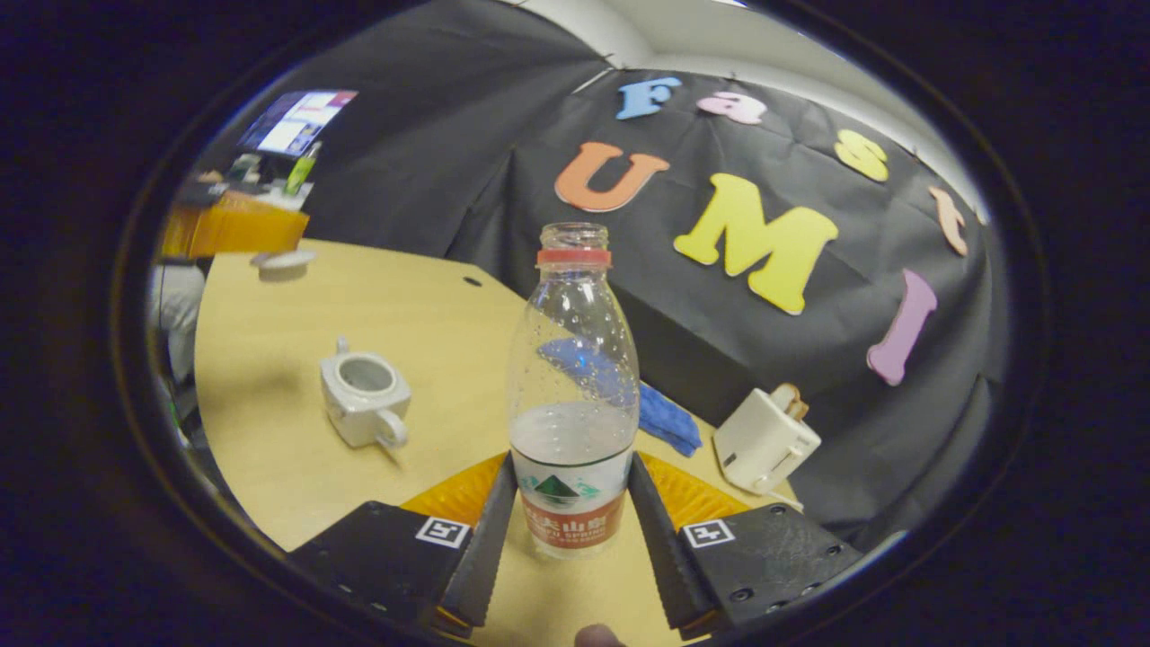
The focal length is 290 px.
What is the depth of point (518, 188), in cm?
96.5
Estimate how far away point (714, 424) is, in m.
0.633
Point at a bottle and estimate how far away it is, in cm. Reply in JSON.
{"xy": [572, 371], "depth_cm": 10.9}
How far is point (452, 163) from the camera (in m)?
0.862
